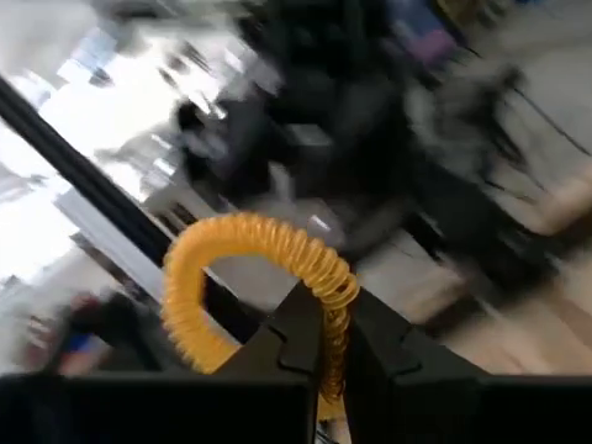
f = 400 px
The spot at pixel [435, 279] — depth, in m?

0.738 metres

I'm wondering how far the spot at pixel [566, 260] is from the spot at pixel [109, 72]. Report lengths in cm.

383.4 centimetres

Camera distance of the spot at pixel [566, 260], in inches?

21.4 inches

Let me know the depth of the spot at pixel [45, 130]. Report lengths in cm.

55.0 centimetres

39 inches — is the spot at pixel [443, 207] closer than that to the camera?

Yes

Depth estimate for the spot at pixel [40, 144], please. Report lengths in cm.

54.8 centimetres

